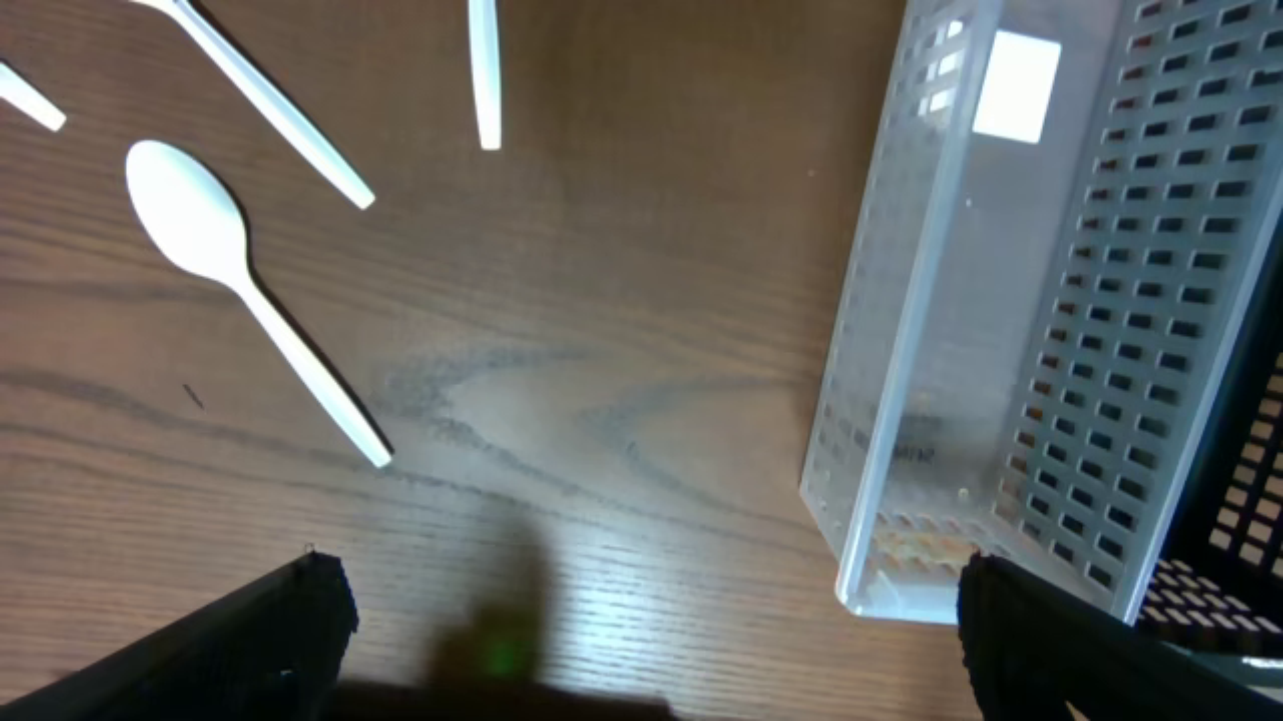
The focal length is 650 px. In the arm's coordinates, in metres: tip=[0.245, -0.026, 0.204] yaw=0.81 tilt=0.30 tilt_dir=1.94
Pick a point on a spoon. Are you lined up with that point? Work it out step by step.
Spoon: at (185, 207)
Spot straight below the gripper: (583, 347)
Error right in the image ≈ -0.169 m
Error up in the image ≈ 0.061 m
Image right, in the arm's axes = (cos(yaw), sin(yaw)) = (cos(0.81), sin(0.81)) = (0.689, 0.724)
Image up, in the arm's axes = (-sin(yaw), cos(yaw)) = (-0.724, 0.689)
Move = error right * image right + error up * image up = -0.169 * (0.689, 0.724) + 0.061 * (-0.724, 0.689) = (-0.161, -0.080) m
Goal = tip + move = (0.245, -0.026) + (-0.161, -0.080) = (0.084, -0.106) m
Distance to move = sqrt((-0.161)^2 + (-0.080)^2) = 0.180 m
Lined up (within 0.02 m)? 0.180 >= 0.02, so no
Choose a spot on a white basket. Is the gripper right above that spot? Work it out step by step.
White basket: at (1057, 253)
Spot straight below the gripper: (583, 347)
Error right in the image ≈ 0.232 m
Error up in the image ≈ 0.046 m
Image right, in the arm's axes = (cos(yaw), sin(yaw)) = (cos(0.81), sin(0.81)) = (0.689, 0.724)
Image up, in the arm's axes = (-sin(yaw), cos(yaw)) = (-0.724, 0.689)
Move = error right * image right + error up * image up = 0.232 * (0.689, 0.724) + 0.046 * (-0.724, 0.689) = (0.127, 0.200) m
Goal = tip + move = (0.245, -0.026) + (0.127, 0.200) = (0.372, 0.174) m
Distance to move = sqrt(0.127^2 + 0.200^2) = 0.237 m
Lined up (within 0.02 m)? 0.237 >= 0.02, so no
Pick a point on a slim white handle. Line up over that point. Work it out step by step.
Slim white handle: at (335, 401)
Spot straight below the gripper: (583, 347)
Error right in the image ≈ -0.114 m
Error up in the image ≈ -0.024 m
Image right, in the arm's axes = (cos(yaw), sin(yaw)) = (cos(0.81), sin(0.81)) = (0.689, 0.724)
Image up, in the arm's axes = (-sin(yaw), cos(yaw)) = (-0.724, 0.689)
Move = error right * image right + error up * image up = -0.114 * (0.689, 0.724) + (-0.024) * (-0.724, 0.689) = (-0.061, -0.099) m
Goal = tip + move = (0.245, -0.026) + (-0.061, -0.099) = (0.184, -0.125) m
Distance to move = sqrt((-0.061)^2 + (-0.099)^2) = 0.116 m
Lined up before moving (within 0.02 m)? 0.116 >= 0.02, so no
